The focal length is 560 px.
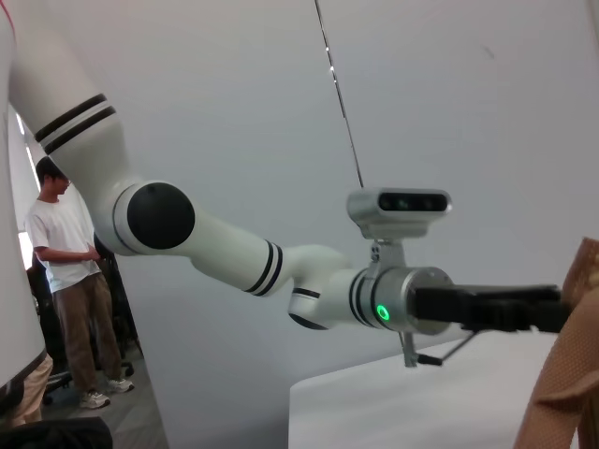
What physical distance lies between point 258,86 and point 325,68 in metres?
0.105

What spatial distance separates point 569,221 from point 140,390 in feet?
8.711

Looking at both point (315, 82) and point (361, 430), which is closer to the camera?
point (361, 430)

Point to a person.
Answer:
(61, 282)

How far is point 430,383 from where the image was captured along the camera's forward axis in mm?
777

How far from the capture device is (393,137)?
0.887m

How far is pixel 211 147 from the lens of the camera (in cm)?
86.7

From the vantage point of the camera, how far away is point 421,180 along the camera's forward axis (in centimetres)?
89.7

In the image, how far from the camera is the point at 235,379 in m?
0.899

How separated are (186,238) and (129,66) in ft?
1.427

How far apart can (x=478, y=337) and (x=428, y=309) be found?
18.39 inches

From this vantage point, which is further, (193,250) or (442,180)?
(442,180)

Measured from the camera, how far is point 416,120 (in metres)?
0.888

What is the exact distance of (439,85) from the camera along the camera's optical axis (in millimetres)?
886

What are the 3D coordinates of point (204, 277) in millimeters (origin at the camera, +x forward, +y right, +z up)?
(881, -158, -80)

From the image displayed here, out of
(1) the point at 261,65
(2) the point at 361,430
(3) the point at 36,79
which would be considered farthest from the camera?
(1) the point at 261,65

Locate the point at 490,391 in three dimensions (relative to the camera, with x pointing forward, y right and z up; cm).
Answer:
(71.2, 23.0, -20.7)

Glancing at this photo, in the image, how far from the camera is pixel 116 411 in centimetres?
281.4
